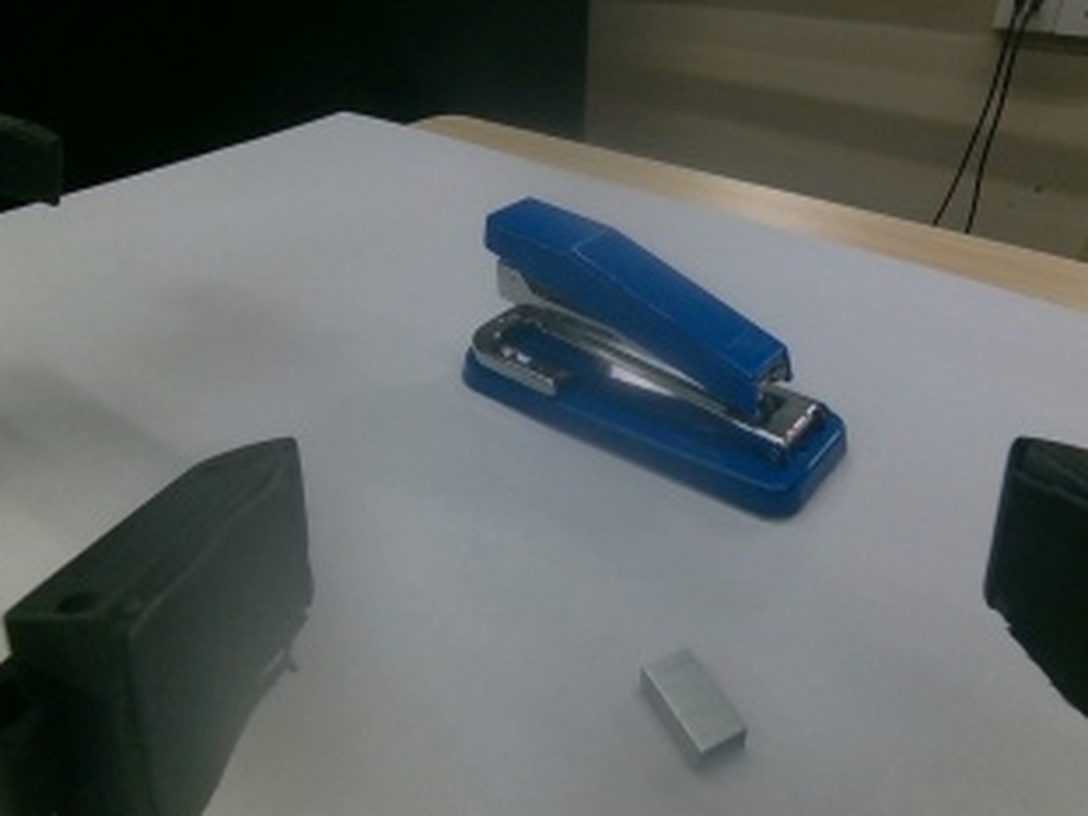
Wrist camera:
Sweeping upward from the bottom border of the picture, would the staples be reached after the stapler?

no

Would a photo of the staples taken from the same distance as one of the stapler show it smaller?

yes

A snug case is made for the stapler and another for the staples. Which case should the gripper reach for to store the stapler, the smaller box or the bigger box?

the bigger box

